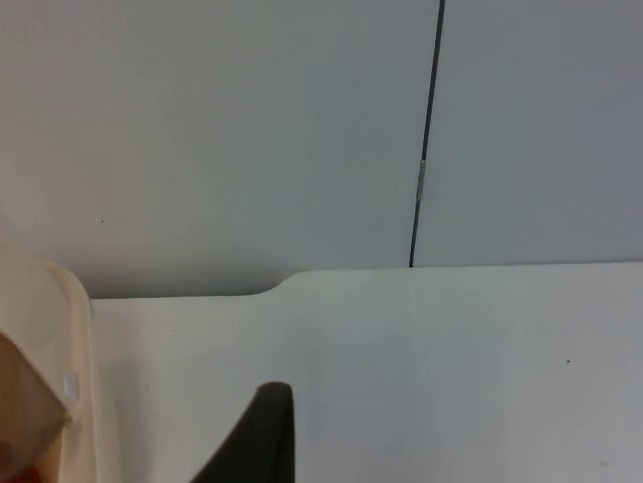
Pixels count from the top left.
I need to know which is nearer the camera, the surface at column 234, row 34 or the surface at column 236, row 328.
The surface at column 234, row 34 is closer.
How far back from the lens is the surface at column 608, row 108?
Looks like 468 millimeters.
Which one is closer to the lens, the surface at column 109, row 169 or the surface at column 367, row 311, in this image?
The surface at column 109, row 169 is nearer the lens.
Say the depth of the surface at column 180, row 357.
Roughly 571 millimeters from the viewpoint.
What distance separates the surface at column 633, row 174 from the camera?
About 525 millimeters from the camera.
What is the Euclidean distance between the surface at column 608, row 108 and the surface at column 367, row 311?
Looks like 271 millimeters.
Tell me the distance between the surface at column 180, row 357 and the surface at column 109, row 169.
Straight line: 182 millimeters.
